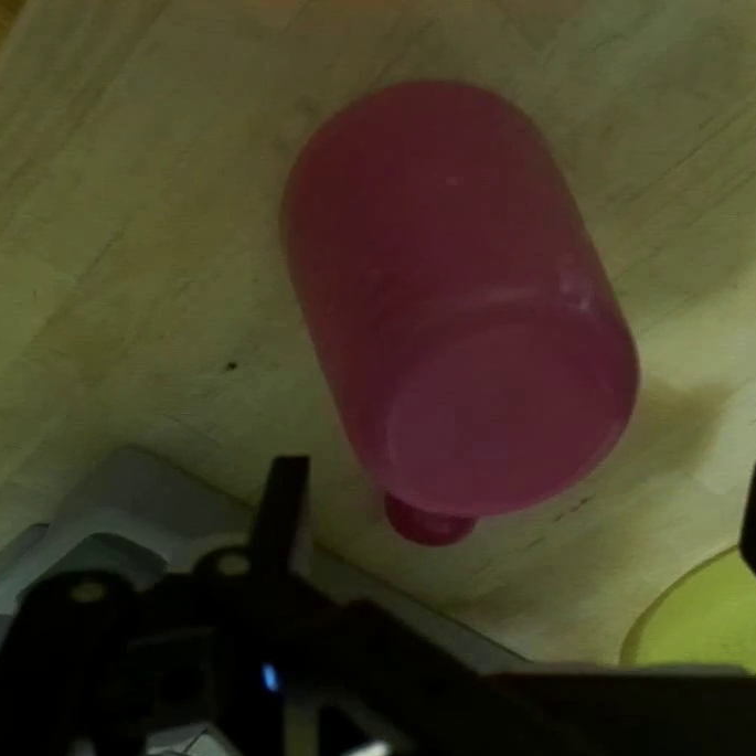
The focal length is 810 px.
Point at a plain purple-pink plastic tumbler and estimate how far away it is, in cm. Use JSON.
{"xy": [471, 338], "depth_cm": 14.1}
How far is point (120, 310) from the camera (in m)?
0.234
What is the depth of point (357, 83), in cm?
19.2
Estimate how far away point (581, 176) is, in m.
0.214
